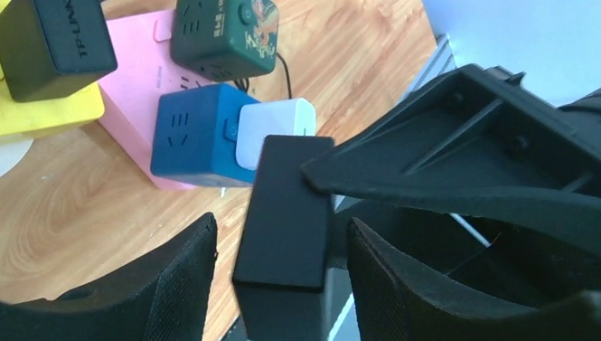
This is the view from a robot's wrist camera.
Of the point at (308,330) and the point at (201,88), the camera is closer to the point at (308,330).
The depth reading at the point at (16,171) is 23.5cm.
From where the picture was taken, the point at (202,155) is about 23.8cm away.
